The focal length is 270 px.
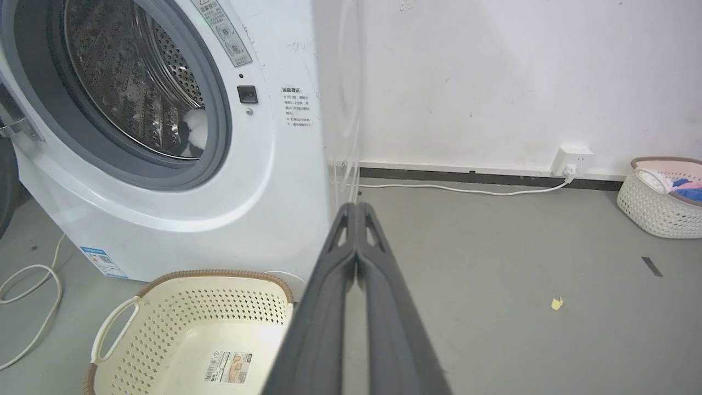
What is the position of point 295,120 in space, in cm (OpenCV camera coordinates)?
(-6.4, -8.8, 32.3)

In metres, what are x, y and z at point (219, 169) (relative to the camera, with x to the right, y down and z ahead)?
(-0.199, -0.037, 0.413)

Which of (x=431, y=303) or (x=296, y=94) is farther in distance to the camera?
(x=431, y=303)

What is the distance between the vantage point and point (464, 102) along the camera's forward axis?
0.789 meters

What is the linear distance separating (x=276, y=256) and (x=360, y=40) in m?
0.596

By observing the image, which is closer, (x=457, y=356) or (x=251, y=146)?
(x=251, y=146)

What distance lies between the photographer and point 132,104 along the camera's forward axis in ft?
1.772

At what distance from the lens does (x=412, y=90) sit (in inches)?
30.99

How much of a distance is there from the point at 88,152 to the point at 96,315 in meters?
0.429

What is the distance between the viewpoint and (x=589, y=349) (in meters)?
0.518

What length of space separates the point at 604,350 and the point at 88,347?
1083 millimetres

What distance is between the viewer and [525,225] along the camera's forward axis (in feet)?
2.600

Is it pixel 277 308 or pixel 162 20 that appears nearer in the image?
pixel 162 20

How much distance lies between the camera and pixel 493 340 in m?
0.542

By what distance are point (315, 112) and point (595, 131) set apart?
93.9cm

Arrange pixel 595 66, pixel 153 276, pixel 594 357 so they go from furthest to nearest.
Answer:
1. pixel 595 66
2. pixel 153 276
3. pixel 594 357

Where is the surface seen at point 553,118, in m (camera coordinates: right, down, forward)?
(0.619, -0.225, 0.786)

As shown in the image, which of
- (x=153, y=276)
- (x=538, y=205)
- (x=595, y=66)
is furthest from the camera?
(x=538, y=205)

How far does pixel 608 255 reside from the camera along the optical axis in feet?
2.280

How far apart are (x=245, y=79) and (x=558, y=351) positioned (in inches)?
29.25

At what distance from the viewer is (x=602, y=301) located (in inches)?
23.44

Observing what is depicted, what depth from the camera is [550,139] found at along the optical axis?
824 mm

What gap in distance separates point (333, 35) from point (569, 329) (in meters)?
0.732
